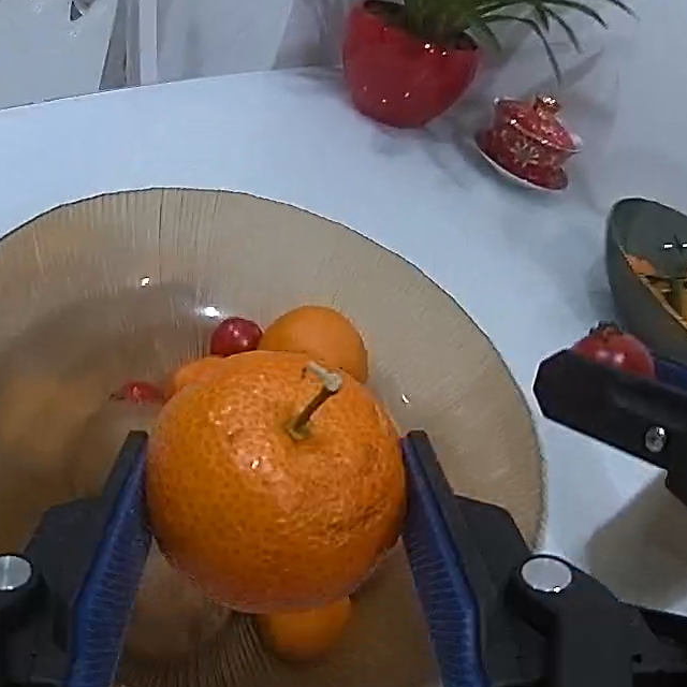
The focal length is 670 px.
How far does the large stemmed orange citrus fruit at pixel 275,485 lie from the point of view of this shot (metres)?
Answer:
~0.092 m
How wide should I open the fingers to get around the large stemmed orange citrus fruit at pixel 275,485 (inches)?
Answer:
~1.6 in
